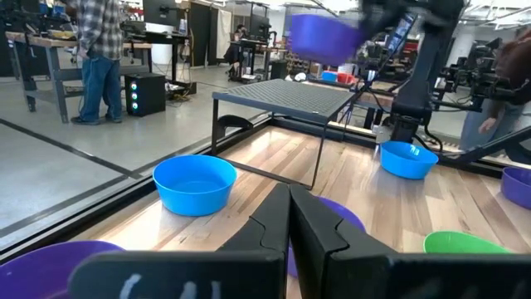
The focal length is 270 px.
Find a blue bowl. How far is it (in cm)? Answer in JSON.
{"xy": [194, 178], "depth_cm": 43.1}
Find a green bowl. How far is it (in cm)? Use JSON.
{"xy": [443, 242], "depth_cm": 31.6}
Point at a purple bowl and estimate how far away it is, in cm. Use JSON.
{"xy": [517, 198], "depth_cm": 49.2}
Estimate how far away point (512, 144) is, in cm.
57.2
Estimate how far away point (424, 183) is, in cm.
53.7
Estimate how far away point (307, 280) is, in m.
0.076
